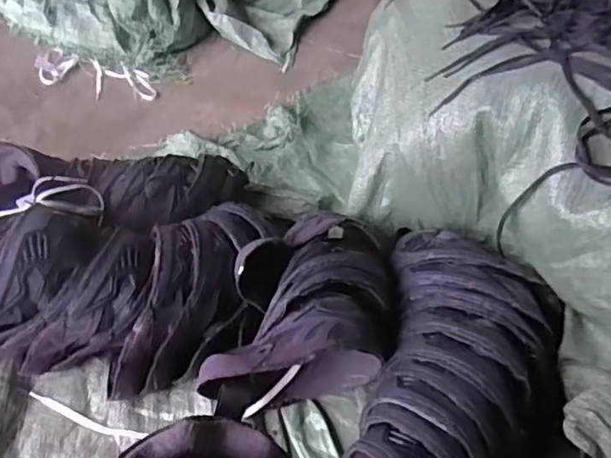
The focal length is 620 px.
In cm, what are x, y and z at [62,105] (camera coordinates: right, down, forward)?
(-50.8, -25.8, 125.3)

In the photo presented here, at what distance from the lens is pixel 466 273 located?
77.7 centimetres

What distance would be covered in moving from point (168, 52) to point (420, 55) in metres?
0.660

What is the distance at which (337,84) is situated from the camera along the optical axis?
1.224 m

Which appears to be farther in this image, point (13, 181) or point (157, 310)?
point (13, 181)

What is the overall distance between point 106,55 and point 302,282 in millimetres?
847

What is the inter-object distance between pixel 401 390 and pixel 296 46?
88.0 cm

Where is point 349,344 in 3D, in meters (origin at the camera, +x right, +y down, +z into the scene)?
(0.045, 0.125, 0.667)

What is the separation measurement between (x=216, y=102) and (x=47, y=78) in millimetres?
395

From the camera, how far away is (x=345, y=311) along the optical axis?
2.329 ft

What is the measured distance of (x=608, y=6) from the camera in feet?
2.464

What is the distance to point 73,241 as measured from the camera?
700 mm

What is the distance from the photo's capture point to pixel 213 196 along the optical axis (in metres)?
0.890

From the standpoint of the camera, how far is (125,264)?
0.719 meters

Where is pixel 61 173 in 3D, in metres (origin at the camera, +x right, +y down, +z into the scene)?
(-0.347, -0.080, 0.849)

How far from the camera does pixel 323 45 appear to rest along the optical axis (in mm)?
1354

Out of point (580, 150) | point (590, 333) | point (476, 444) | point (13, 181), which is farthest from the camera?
point (13, 181)

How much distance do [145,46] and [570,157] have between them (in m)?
0.916

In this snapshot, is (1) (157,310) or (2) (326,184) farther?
(2) (326,184)

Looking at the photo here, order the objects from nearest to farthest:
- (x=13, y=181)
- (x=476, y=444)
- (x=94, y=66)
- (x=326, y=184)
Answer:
1. (x=476, y=444)
2. (x=13, y=181)
3. (x=326, y=184)
4. (x=94, y=66)

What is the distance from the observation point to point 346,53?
4.427ft

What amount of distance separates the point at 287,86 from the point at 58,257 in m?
0.657

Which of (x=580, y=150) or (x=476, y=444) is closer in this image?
(x=476, y=444)
